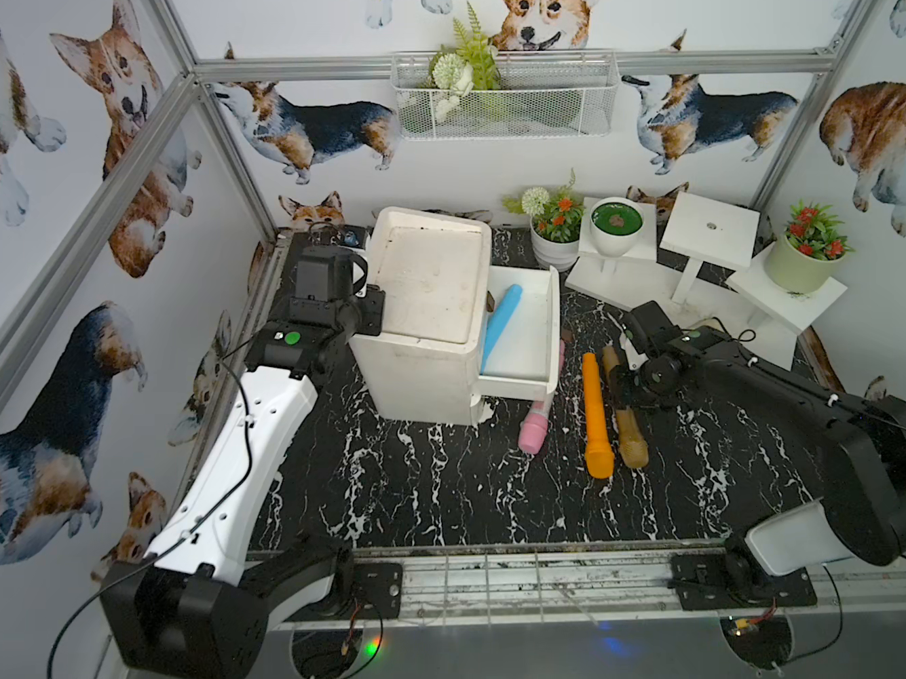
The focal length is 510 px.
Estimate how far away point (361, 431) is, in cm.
91.3
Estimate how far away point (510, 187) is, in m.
1.154
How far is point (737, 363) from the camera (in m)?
0.587
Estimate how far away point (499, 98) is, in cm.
86.4
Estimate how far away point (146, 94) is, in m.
0.832
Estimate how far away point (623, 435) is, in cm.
88.1
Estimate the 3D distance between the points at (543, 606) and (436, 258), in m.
0.556
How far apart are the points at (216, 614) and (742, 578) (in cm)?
62.5
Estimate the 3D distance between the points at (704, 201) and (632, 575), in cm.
65.6
